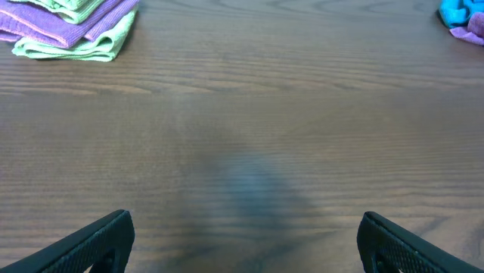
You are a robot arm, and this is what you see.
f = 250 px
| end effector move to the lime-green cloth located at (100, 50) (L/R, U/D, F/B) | 7.2 inches to the left, 1.4 inches up, 10.0 inches forward |
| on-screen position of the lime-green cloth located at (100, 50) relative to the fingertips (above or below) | above |
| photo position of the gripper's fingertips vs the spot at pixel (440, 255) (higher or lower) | higher |
